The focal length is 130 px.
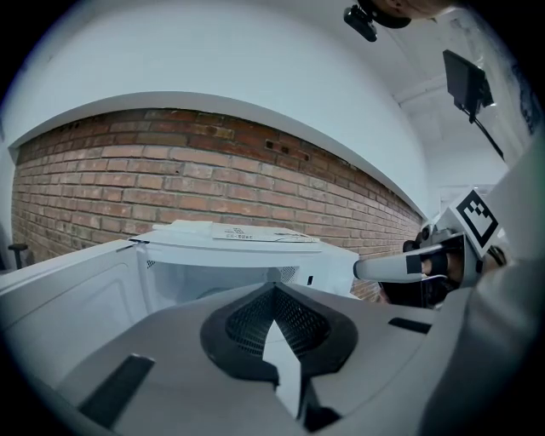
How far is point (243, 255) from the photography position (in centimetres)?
20.5

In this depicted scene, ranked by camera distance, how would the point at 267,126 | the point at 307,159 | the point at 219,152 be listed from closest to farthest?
the point at 219,152 → the point at 267,126 → the point at 307,159

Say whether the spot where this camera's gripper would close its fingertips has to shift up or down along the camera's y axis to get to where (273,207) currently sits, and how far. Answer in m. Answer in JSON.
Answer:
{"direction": "up", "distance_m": 0.103}

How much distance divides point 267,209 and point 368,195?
2.502 feet

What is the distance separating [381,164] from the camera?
0.63 metres

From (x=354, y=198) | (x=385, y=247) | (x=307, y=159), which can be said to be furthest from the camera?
(x=385, y=247)

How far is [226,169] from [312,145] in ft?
1.49

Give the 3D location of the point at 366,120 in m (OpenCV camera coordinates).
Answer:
(0.565, -0.596, 0.559)

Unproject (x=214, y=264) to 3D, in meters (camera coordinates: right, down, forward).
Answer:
(-0.094, 0.073, 0.189)

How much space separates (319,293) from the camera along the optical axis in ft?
0.28

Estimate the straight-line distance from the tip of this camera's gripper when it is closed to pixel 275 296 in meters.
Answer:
0.02

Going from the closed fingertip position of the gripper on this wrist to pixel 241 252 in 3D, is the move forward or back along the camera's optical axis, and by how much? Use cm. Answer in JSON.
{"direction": "forward", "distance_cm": 9.3}

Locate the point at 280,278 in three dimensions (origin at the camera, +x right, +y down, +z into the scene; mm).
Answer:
(21, 156, 322)

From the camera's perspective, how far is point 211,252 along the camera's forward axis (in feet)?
0.61

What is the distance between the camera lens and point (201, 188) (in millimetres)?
434

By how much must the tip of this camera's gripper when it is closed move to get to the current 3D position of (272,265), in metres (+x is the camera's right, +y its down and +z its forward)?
(-0.009, 0.030, 0.114)

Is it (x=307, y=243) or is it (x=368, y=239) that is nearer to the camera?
(x=307, y=243)

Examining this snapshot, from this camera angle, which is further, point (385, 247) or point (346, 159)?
point (385, 247)

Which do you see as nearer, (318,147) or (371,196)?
(318,147)

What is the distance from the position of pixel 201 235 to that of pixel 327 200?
2.007 feet

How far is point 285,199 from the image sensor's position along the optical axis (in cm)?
55.9

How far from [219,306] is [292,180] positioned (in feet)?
1.85

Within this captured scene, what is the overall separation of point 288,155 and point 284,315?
1.955ft

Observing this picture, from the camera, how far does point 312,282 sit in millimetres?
258

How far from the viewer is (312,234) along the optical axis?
0.62 metres

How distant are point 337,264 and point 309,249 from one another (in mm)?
65

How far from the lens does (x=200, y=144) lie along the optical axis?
41.9cm
